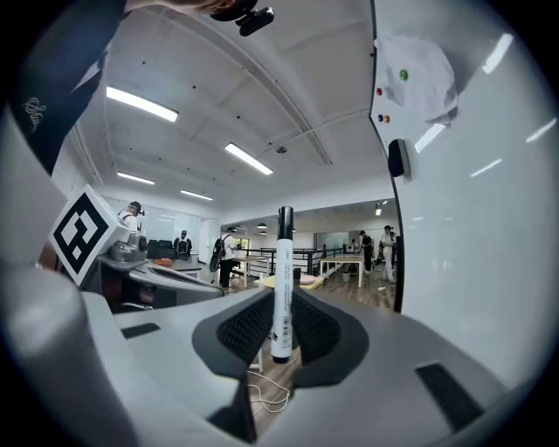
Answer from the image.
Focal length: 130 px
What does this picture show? A gripper holds a white marker with a black cap upright beside a whiteboard, in a bright room with several people in the background.
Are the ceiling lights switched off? No, they're on.
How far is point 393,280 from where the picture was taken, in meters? 2.81 metres
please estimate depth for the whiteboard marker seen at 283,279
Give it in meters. 0.11 metres
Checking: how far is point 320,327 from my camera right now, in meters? 0.07 metres
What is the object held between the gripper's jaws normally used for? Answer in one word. Writing
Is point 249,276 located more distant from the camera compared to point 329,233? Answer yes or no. No
